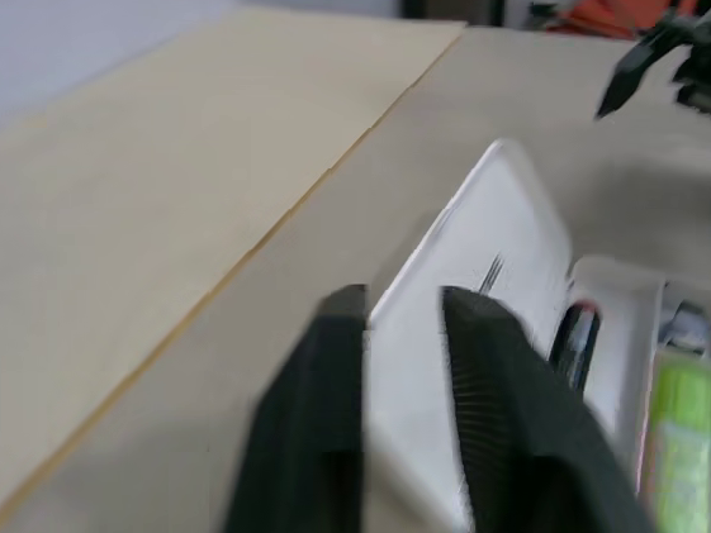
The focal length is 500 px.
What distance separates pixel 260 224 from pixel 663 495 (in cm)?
28.3

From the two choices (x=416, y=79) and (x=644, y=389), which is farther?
(x=416, y=79)

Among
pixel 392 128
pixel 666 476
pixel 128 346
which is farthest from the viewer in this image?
pixel 392 128

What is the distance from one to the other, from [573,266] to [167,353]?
0.243 m

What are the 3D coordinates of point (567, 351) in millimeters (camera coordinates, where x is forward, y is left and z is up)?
(248, -107, -43)

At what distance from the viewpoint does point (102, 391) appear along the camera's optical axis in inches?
10.33

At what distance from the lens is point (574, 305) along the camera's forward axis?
272 millimetres

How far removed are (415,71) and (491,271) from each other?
1.338ft

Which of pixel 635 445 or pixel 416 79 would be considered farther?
pixel 416 79

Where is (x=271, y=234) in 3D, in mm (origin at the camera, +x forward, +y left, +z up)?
(352, 58, 22)

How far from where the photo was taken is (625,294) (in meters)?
0.281

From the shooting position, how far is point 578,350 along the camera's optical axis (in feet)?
0.812

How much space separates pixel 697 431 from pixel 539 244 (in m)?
0.116

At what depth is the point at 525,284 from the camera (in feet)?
0.836

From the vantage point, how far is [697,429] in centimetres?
21.6

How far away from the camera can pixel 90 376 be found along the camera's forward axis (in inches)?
10.62

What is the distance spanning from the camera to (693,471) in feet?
0.666

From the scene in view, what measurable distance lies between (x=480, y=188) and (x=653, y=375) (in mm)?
126

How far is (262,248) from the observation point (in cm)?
34.0

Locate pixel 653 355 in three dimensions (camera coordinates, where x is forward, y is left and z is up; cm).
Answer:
(24.8, -15.2, -4.5)

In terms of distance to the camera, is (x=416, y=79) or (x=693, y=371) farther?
(x=416, y=79)

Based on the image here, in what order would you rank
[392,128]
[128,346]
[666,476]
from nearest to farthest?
[666,476]
[128,346]
[392,128]

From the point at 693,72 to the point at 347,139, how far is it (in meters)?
0.265
